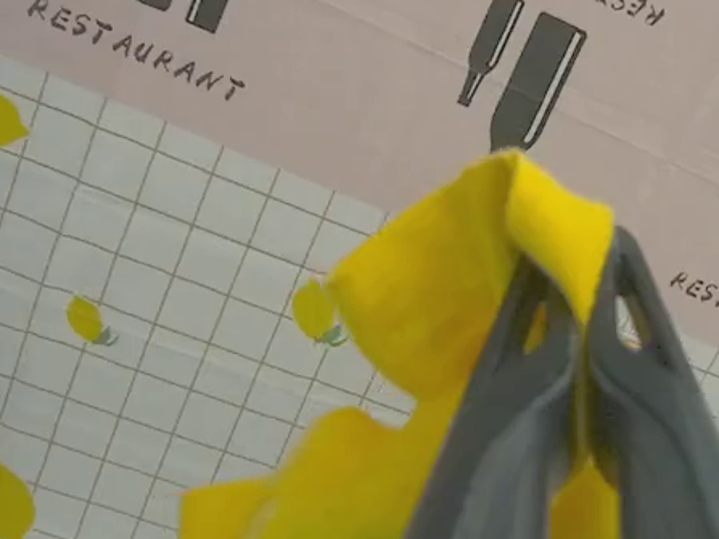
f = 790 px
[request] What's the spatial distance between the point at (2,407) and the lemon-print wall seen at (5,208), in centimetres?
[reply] Around 19.3 centimetres
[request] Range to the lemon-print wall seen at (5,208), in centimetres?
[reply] Around 74.2 centimetres
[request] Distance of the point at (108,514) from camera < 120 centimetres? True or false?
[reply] True
